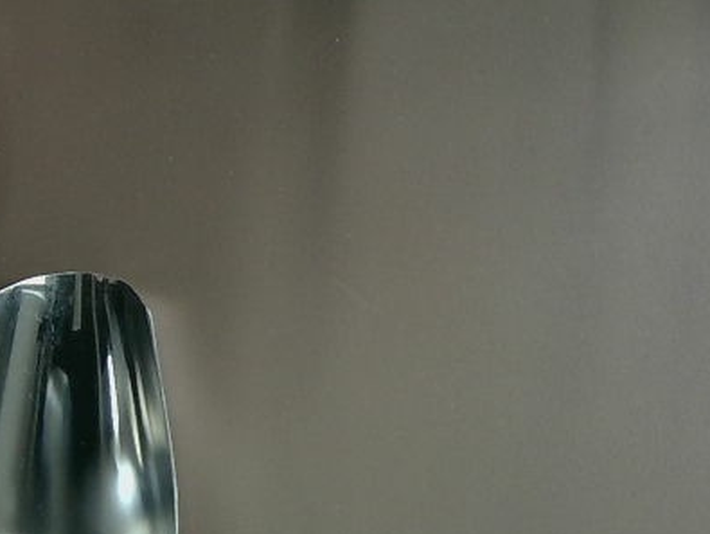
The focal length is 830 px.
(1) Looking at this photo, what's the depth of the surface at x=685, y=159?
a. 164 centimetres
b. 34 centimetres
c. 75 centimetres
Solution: b
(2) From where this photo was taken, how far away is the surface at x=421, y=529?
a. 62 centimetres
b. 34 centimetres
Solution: b
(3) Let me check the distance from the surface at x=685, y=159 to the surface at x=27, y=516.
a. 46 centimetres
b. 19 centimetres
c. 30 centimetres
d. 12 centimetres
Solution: c
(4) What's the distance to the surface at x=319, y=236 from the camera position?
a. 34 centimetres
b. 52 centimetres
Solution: a
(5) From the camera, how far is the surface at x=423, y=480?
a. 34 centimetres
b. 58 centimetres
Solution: a
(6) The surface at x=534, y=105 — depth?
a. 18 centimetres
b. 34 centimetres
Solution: b
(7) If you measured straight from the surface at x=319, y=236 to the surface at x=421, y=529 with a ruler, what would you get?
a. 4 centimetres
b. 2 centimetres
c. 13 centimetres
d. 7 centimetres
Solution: c
